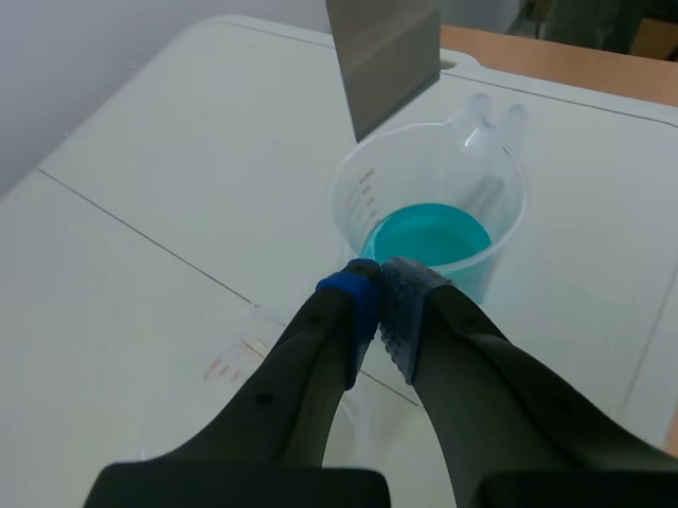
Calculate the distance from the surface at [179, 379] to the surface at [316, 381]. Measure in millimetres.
Roughly 238 millimetres.
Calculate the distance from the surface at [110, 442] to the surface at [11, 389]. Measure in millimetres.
Roughly 106 millimetres.
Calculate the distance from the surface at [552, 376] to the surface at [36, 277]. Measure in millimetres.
Roughly 419 millimetres.
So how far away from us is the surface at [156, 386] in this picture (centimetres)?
About 28.4 centimetres from the camera.
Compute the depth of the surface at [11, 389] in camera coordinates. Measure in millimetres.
309 millimetres, roughly.
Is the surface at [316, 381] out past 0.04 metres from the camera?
yep
